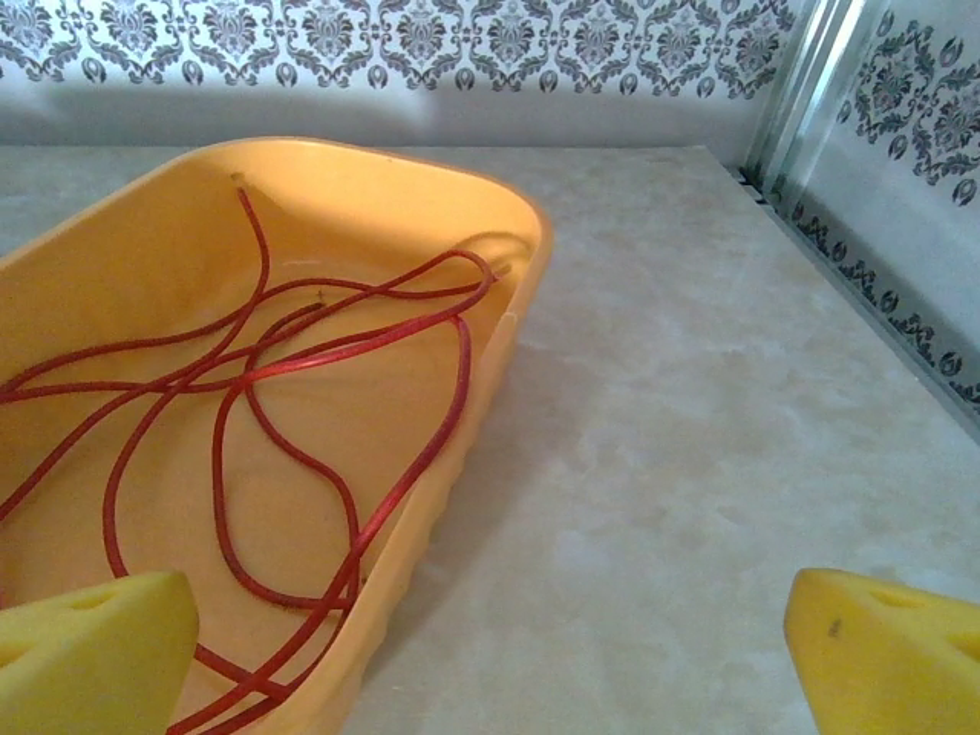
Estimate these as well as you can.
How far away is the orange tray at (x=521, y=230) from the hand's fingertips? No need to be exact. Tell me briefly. 0.18 m from the fingertips.
